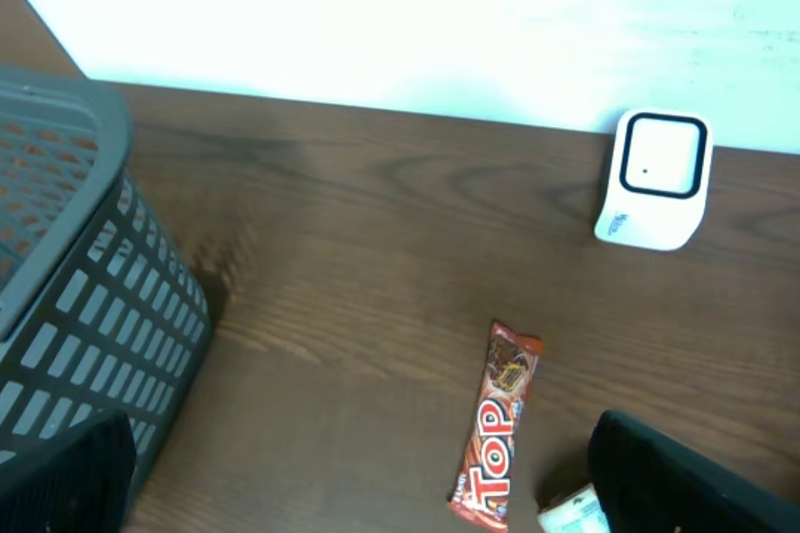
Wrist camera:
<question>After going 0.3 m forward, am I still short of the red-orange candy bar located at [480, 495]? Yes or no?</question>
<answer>No</answer>
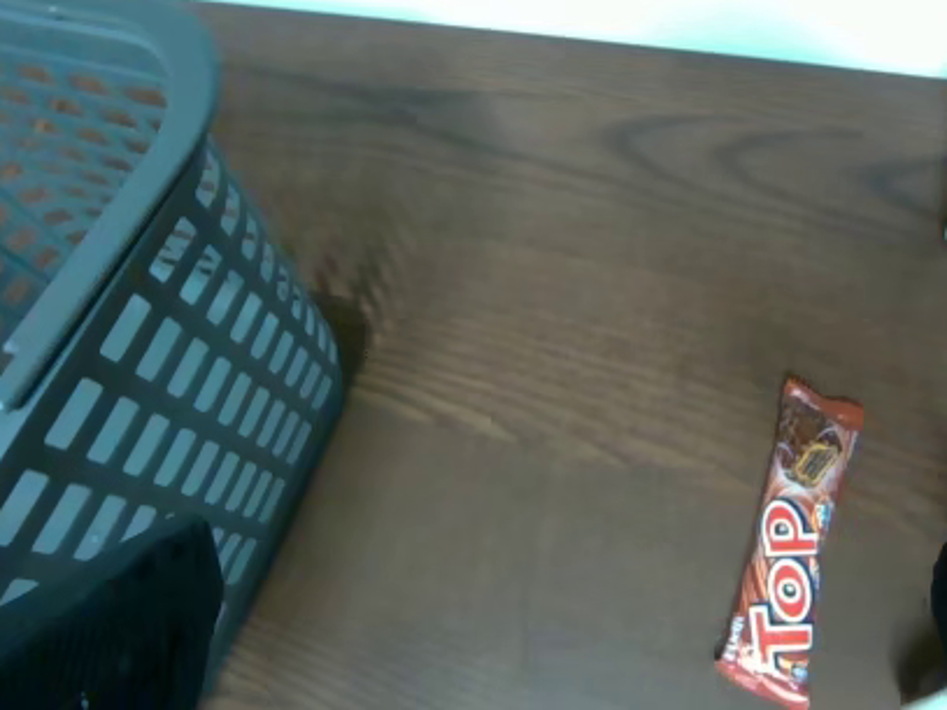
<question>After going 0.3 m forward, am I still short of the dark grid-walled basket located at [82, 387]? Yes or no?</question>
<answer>No</answer>
